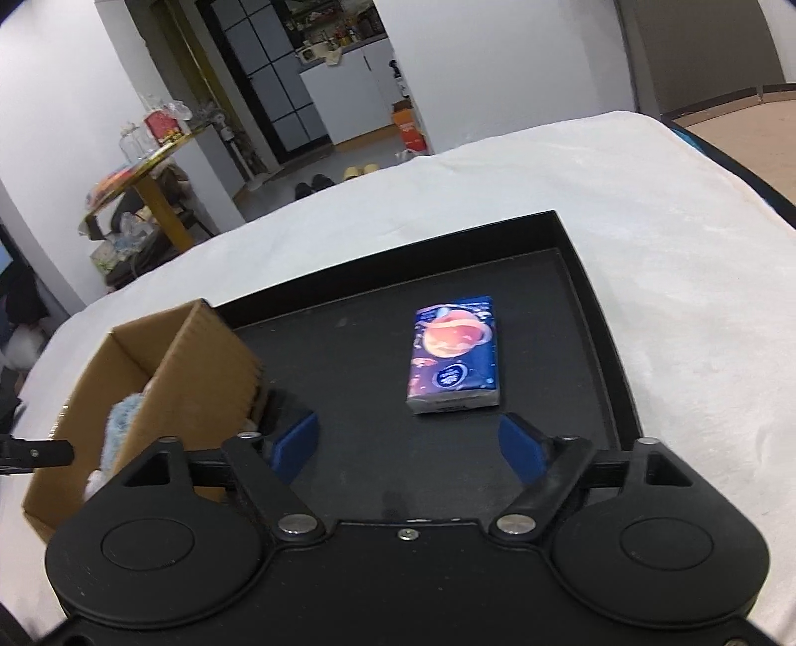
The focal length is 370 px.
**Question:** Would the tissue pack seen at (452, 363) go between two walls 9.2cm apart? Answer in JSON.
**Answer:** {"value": true}

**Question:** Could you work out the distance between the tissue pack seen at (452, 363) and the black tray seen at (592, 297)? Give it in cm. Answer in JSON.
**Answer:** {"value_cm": 8.9}

